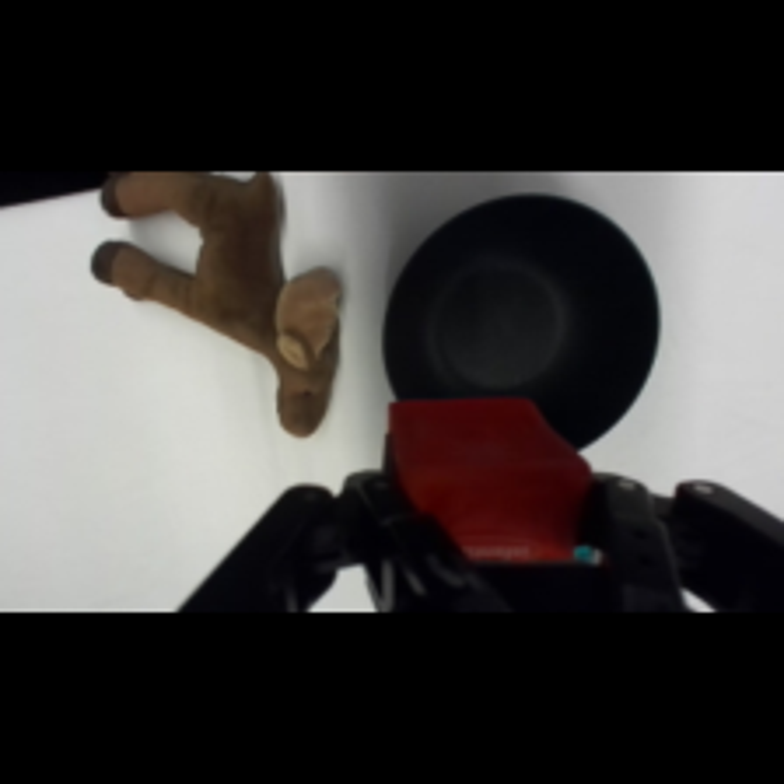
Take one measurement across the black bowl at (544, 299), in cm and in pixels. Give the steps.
Physical size ≈ 16.9 cm
Opposite edges: (405, 277), (655, 346)
Size in the image = sqrt((655 - 405)^2 + (346 - 277)^2) = 259 px
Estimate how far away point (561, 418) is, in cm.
31.7
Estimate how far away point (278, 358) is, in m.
0.308
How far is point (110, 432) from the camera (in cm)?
37.2
